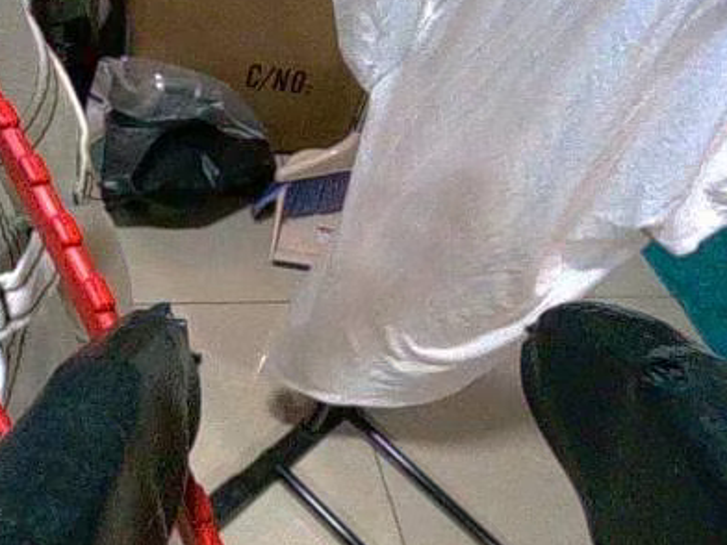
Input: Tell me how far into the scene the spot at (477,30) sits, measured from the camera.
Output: 54.6 centimeters
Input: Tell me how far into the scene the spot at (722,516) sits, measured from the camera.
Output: 6.6 centimeters
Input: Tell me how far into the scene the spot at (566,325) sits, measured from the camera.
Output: 9.7 centimeters
